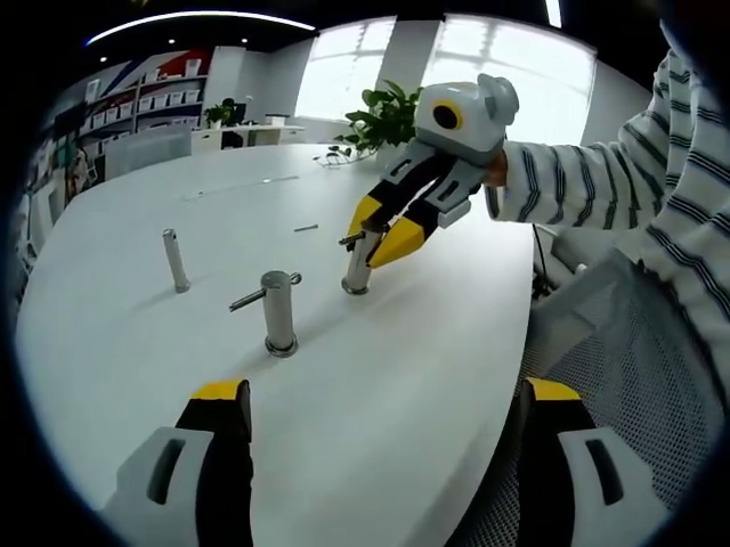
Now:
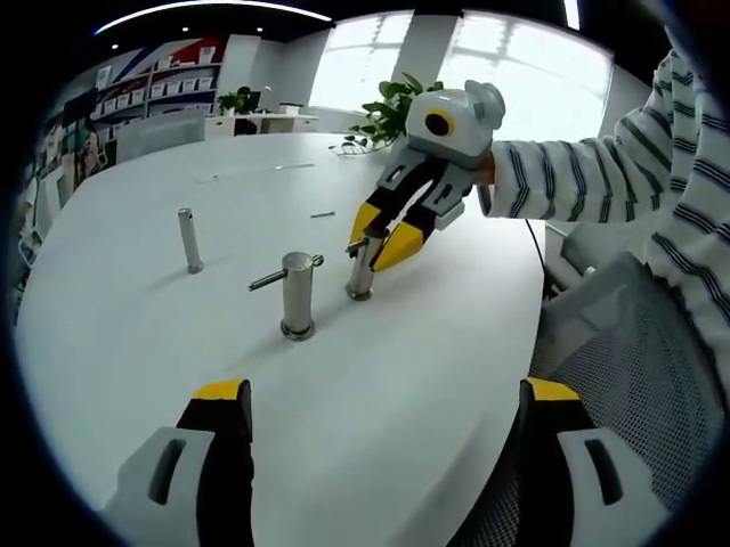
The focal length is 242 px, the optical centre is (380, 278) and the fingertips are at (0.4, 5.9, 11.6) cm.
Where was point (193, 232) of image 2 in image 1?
[178, 252]
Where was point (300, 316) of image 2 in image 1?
[283, 333]
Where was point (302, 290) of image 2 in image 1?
[283, 307]
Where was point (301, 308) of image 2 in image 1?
[284, 325]
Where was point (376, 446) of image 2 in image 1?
[370, 456]
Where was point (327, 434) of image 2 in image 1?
[319, 447]
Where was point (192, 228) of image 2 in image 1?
[176, 248]
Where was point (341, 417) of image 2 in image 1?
[331, 430]
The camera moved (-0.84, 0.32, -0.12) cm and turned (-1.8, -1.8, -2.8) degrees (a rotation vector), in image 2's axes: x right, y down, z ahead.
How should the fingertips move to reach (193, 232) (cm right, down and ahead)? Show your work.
In image 1: (178, 252)
Lens distortion: too large to triangulate
Depth ≈ 16.7 cm
Right of the camera ≈ -16.9 cm
Down from the camera ≈ -4.2 cm
From the fingertips = (right, down, depth) − fingertips = (-16.9, -4.2, 16.7) − (0.4, 5.9, 11.6) = (-17.3, -10.1, 5.1) cm
Between the fingers? no
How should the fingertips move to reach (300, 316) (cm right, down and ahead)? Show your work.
In image 1: (283, 333)
Lens distortion: too large to triangulate
Depth ≈ 15.8 cm
Right of the camera ≈ -5.5 cm
Down from the camera ≈ 2.6 cm
From the fingertips = (right, down, depth) − fingertips = (-5.5, 2.6, 15.8) − (0.4, 5.9, 11.6) = (-5.9, -3.3, 4.2) cm
Between the fingers? no
